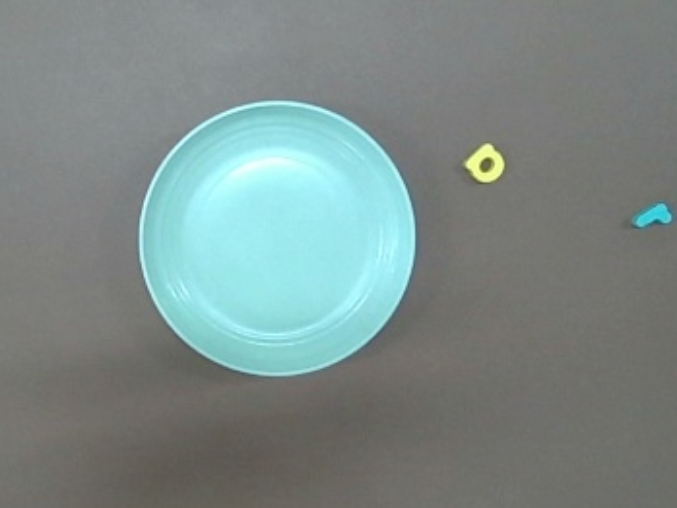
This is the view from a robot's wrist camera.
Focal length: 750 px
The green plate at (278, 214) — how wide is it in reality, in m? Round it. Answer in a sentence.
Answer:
From the image, the width of the green plate at (278, 214) is estimated at 0.20 m.
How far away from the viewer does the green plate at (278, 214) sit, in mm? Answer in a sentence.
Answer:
The depth of the green plate at (278, 214) is 553 mm.
